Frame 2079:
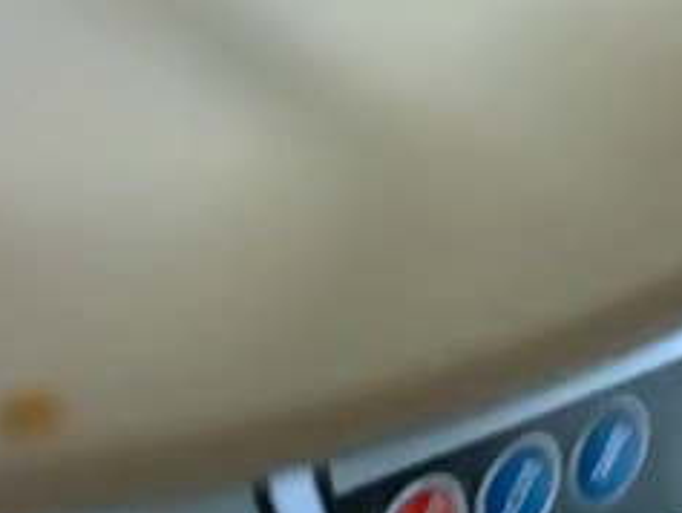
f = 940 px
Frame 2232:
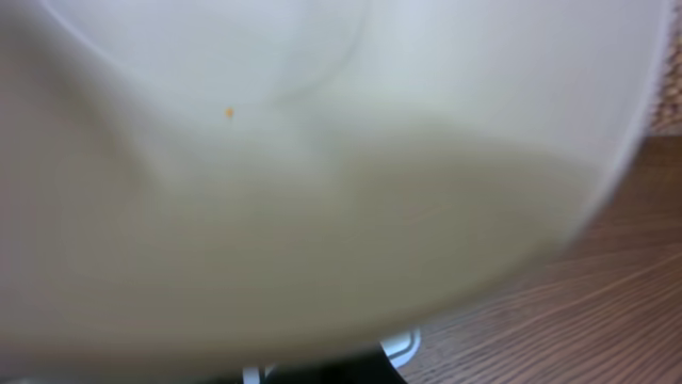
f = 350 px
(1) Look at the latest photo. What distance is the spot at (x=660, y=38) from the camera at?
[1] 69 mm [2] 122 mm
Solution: 1
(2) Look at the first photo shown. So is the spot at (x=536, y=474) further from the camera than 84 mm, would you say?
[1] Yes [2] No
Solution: 1
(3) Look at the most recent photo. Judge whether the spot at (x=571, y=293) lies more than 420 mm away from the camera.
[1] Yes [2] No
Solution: 2
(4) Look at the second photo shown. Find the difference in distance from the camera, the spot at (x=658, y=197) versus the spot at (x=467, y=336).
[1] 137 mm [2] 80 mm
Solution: 1
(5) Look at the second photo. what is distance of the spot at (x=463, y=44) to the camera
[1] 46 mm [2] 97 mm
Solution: 2
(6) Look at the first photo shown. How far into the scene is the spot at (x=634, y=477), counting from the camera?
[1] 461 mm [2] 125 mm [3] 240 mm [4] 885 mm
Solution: 2
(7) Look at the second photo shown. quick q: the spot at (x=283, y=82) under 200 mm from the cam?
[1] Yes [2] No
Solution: 1
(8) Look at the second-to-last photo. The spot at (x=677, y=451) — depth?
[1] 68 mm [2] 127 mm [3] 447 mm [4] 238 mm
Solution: 2
